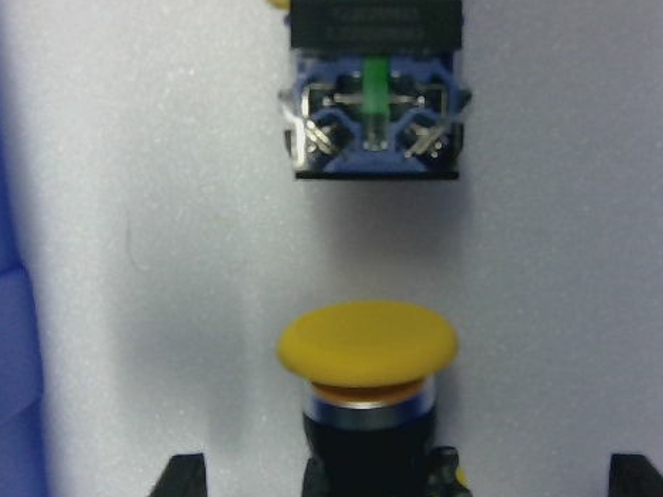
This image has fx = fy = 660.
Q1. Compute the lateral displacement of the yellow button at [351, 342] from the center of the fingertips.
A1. 1.5 centimeters to the left.

